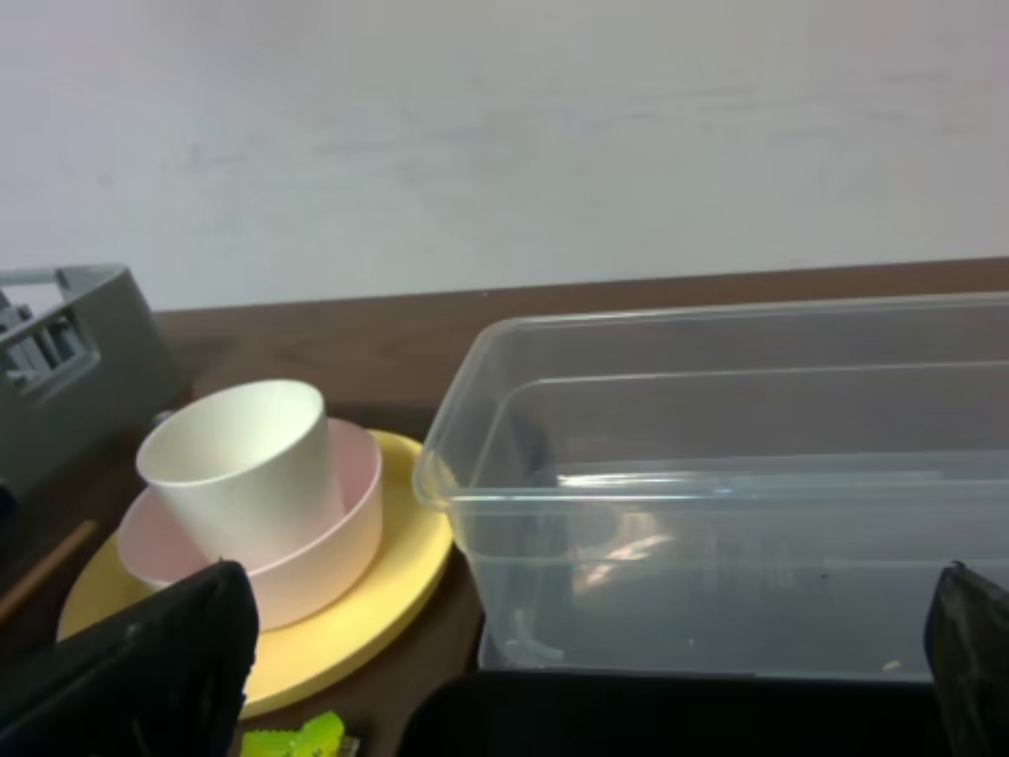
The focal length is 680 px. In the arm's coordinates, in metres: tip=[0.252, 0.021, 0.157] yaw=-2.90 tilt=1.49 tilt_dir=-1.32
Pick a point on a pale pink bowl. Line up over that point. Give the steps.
Pale pink bowl: pixel (347, 526)
Going straight down, the gripper lands: below the picture
Gap right in the picture ~ -0.126 m
Gap up in the picture ~ 0.167 m
Picture right, in the arm's axes = (cos(yaw), sin(yaw)) = (cos(-2.90), sin(-2.90)) = (-0.971, -0.239)
Picture up, in the arm's axes = (-sin(yaw), cos(yaw)) = (0.239, -0.971)
Move = gap right * picture right + gap up * picture up = -0.126 * (-0.971, -0.239) + 0.167 * (0.239, -0.971) = (0.162, -0.132) m
New position = tip + move = (0.252, 0.021) + (0.162, -0.132) = (0.414, -0.111) m
Length of the move = sqrt(0.162**2 + (-0.132)**2) = 0.209 m
Lined up to begin with (within 0.02 m)? 0.209 >= 0.02, so no
